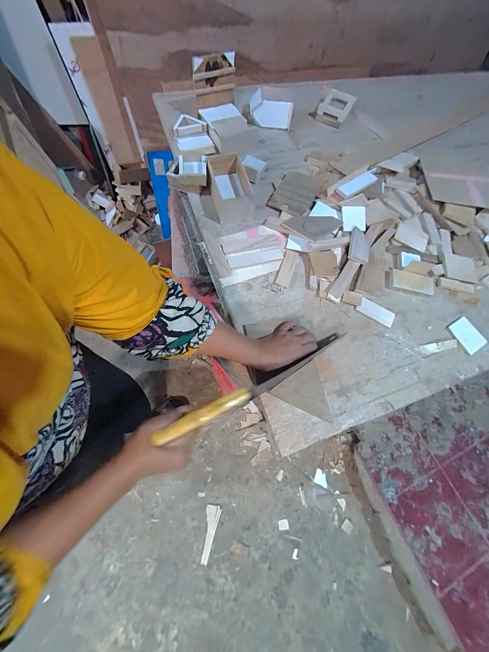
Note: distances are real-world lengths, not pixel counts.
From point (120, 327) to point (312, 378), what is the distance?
35.6 cm

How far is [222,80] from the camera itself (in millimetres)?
628

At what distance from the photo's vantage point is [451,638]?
74.8cm

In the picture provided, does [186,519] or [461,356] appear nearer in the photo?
[461,356]

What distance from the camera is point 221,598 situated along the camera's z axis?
2.712ft

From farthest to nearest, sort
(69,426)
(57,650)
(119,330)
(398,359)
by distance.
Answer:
1. (57,650)
2. (398,359)
3. (69,426)
4. (119,330)

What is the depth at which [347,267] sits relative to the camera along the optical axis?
551mm

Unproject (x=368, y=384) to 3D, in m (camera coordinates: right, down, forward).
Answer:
(0.255, 0.121, 0.471)

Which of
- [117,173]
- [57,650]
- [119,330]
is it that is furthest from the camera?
[117,173]

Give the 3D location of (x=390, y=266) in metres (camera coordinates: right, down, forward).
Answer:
(0.372, -0.151, 0.580)

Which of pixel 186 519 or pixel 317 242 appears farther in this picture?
pixel 186 519

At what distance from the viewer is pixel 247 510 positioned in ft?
3.073

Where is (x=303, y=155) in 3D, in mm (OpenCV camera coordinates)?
(183, -533, 712)

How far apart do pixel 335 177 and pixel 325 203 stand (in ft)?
0.255

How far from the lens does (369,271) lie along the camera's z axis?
1.828 ft

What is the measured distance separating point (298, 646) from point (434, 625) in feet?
1.533

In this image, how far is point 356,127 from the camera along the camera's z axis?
0.755 m

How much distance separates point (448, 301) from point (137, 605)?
1.403 meters

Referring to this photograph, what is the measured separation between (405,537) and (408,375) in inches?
31.82

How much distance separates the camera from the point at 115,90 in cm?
99.8

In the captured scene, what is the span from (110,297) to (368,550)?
1304 millimetres

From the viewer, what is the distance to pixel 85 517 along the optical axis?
10.72 inches
